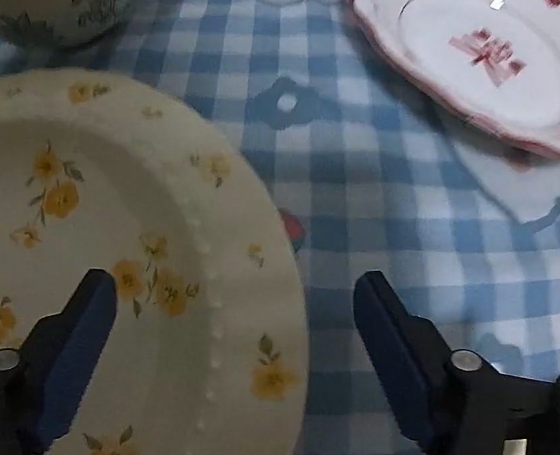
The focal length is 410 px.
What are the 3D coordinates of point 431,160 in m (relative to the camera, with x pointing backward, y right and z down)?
(-0.169, 0.066, -0.027)

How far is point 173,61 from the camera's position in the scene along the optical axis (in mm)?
188

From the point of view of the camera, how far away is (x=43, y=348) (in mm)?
74

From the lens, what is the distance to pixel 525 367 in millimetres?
132

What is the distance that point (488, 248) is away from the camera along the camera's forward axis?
0.152 m

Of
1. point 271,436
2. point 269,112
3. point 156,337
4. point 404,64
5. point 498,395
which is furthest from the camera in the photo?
point 269,112

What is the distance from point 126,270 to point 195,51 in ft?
0.391

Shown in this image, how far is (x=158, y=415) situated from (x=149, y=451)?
0.037 ft

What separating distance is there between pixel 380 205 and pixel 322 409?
7.9cm

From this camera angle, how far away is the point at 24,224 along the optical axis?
13.8 cm

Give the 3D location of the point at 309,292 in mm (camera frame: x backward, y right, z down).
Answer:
(-143, 11, 23)

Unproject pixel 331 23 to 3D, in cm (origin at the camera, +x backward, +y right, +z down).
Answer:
(-20.4, 3.0, -10.9)

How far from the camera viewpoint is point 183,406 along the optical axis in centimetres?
10.2

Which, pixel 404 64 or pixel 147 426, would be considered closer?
pixel 147 426

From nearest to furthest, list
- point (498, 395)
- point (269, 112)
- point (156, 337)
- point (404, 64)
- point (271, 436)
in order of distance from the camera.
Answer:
point (498, 395) → point (271, 436) → point (156, 337) → point (404, 64) → point (269, 112)

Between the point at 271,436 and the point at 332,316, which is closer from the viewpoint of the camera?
the point at 271,436

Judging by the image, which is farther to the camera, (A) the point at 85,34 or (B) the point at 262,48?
(B) the point at 262,48

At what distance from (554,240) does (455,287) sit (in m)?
0.059

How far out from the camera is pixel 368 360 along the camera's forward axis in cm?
13.4

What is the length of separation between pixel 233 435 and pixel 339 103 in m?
0.143

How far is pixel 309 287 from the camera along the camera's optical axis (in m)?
0.144

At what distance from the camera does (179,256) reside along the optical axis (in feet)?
0.404
